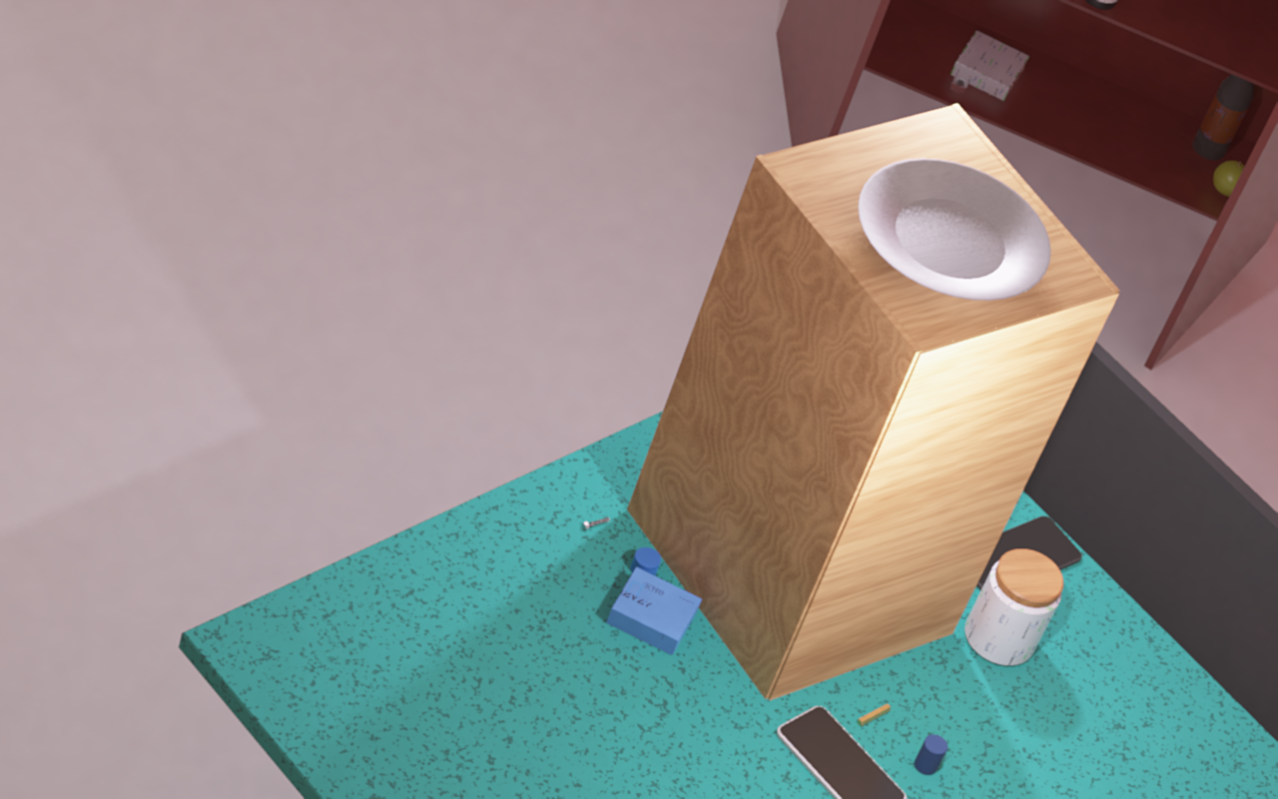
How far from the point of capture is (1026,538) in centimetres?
414.2

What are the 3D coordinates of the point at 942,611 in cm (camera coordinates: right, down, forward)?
(35.7, 25.0, 395.1)

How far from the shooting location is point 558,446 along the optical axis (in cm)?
496.7

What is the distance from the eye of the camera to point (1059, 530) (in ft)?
13.667

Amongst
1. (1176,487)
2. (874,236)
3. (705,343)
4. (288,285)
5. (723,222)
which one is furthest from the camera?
(723,222)

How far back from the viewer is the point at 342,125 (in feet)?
17.503

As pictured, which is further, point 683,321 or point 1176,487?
point 683,321

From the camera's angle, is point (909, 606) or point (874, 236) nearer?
point (874, 236)

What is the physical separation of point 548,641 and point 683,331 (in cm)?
141.7

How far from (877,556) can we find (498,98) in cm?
191.2

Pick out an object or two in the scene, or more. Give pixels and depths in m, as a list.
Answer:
- cylinder (931, 754): 3.825 m
- jar (1014, 607): 3.923 m

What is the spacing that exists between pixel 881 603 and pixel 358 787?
0.644 m

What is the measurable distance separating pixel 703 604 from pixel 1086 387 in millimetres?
638

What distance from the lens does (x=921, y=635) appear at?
396.8 cm

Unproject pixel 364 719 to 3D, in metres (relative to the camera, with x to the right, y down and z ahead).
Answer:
(-0.303, 0.354, 3.707)

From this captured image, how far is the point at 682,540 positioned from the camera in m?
3.934

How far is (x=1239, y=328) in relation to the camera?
18.151 feet

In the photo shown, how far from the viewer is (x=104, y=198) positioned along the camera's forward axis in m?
5.091
